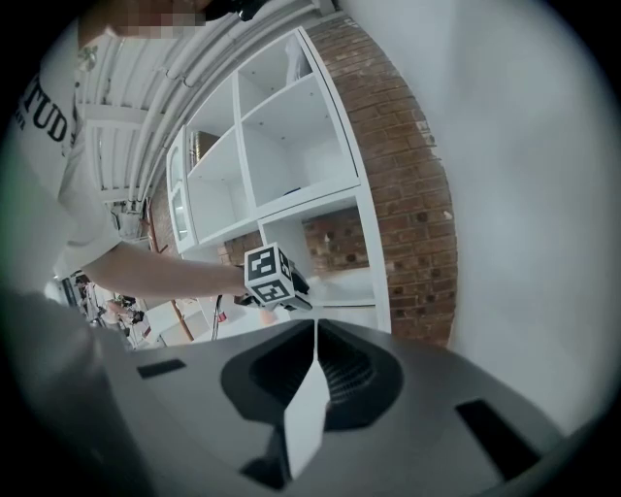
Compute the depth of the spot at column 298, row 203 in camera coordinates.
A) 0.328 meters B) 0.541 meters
A) 0.328 meters
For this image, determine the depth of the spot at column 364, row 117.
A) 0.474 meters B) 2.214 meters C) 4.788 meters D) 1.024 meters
A) 0.474 meters
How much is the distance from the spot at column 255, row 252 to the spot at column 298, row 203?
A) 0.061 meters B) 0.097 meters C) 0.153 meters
C) 0.153 meters
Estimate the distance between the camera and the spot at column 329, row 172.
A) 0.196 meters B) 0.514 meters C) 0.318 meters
B) 0.514 meters
